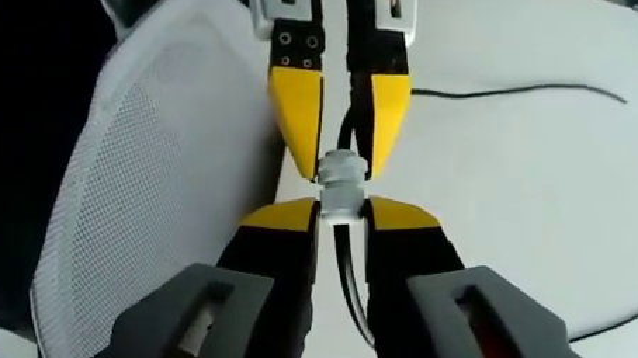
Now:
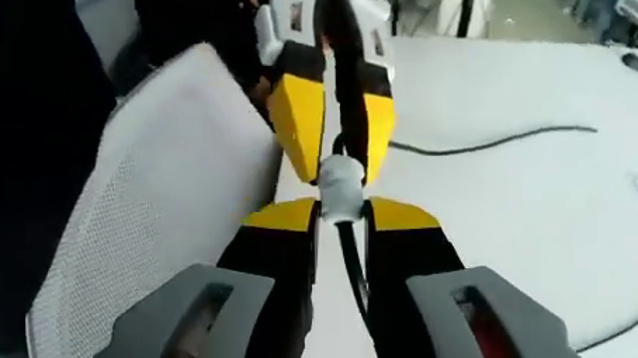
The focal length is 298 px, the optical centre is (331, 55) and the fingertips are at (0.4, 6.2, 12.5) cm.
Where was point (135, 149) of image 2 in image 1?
[136, 91]
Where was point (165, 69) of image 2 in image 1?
[168, 0]
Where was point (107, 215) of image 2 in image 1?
[107, 167]
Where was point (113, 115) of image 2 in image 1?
[111, 55]
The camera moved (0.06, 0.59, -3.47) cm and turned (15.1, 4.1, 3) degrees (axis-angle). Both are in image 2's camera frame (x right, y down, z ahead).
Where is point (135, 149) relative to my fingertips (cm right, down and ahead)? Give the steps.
Same point in image 1: (136, 91)
Lens distortion: too large to triangulate
Estimated depth ~ 22.7 cm
Right of the camera ~ -18.5 cm
Down from the camera ~ 8.9 cm
From the fingertips = (right, down, depth) - fingertips = (-18.5, 8.9, 22.7) - (0.4, 6.2, 12.5) = (-18.9, 2.7, 10.2) cm
Would closing now pinch that exact spot? no
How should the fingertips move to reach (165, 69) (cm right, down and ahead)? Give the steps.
Same point in image 1: (168, 0)
Lens distortion: too large to triangulate
Estimated depth ~ 28.1 cm
Right of the camera ~ -17.6 cm
Down from the camera ~ 1.5 cm
From the fingertips = (right, down, depth) - fingertips = (-17.6, 1.5, 28.1) - (0.4, 6.2, 12.5) = (-18.0, -4.7, 15.6) cm
Would closing now pinch that exact spot? no
